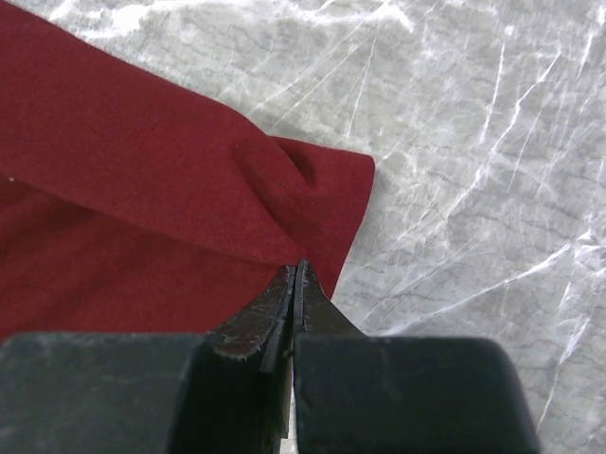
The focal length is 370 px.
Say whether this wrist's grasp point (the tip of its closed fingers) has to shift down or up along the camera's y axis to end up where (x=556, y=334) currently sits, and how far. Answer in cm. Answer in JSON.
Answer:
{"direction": "down", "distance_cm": 4.7}

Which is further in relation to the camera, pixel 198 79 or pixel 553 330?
pixel 553 330

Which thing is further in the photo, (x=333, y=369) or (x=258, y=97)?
(x=258, y=97)

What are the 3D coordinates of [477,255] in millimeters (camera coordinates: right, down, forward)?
(96, 18, 213)

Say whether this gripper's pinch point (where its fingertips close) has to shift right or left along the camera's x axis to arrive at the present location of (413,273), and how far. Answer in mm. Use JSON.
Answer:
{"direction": "right", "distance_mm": 64}

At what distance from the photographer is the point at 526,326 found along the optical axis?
0.218 metres

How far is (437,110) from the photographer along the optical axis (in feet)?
0.676

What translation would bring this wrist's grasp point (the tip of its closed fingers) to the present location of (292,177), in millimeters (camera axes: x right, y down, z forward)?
(-4, -43, 44)

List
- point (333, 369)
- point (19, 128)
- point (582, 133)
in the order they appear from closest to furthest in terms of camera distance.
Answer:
point (333, 369)
point (19, 128)
point (582, 133)

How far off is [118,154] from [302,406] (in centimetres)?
19.3

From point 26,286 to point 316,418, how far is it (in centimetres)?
22.3

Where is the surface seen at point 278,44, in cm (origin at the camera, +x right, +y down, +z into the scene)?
(-1.7, -9.7, 19.8)

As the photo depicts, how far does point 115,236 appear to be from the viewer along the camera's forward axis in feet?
0.641

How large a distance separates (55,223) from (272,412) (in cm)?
18.3

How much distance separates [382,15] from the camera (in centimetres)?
20.1

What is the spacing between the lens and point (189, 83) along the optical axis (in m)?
0.197

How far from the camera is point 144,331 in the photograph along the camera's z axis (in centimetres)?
20.2

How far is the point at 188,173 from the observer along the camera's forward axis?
19.0cm

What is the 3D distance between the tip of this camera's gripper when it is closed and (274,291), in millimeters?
40

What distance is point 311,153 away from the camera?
0.650 ft

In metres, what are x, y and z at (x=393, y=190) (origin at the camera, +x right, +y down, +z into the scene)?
(0.046, -0.019, 0.208)

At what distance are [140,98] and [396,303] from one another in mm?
176

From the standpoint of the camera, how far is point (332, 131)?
20.3 centimetres

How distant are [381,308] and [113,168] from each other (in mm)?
162

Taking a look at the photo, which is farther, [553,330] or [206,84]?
[553,330]

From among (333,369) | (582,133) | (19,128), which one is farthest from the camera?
(582,133)

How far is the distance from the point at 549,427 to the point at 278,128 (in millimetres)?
240
